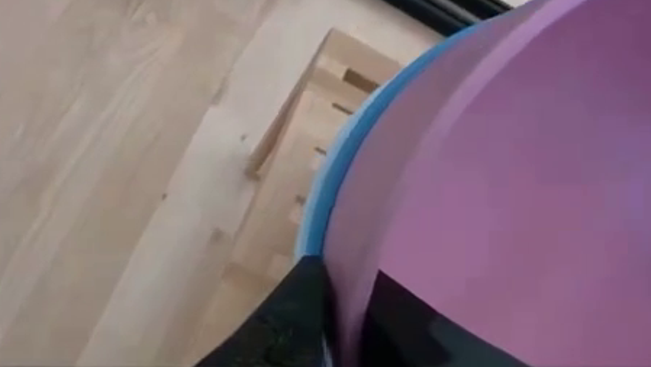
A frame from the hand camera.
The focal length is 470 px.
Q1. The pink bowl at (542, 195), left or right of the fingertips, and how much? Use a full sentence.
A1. The left/right displacement of the pink bowl relative to the tool tip is 6.4 centimetres to the right.

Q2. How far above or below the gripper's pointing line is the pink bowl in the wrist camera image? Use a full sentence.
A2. For the arm to point straight at the pink bowl, its up/down shift in the gripper's own frame is 0.8 centimetres up.

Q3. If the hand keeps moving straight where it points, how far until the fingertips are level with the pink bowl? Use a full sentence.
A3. The pink bowl lies ahead of the gripper tips, along the gripper axis, by 2.9 centimetres.

